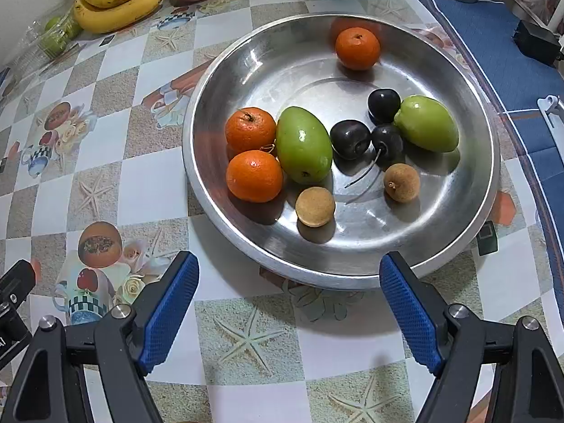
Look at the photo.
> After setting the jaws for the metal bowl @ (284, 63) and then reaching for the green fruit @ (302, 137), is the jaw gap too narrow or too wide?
Too wide.
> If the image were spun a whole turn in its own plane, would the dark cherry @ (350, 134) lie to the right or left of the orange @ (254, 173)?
Right.
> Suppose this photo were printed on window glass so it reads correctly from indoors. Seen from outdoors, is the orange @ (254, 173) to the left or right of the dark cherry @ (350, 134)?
Right.
